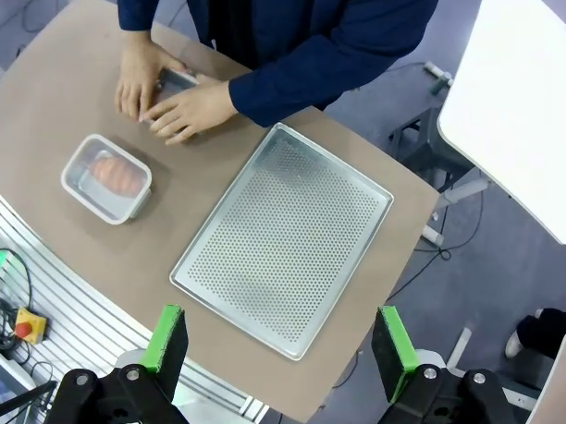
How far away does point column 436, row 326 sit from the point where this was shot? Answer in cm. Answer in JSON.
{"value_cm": 154.1}
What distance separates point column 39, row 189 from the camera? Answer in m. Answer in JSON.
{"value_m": 0.637}
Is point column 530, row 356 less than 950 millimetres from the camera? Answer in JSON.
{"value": false}
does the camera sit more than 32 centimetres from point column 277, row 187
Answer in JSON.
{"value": true}
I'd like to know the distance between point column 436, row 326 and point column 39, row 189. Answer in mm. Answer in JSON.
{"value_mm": 1755}
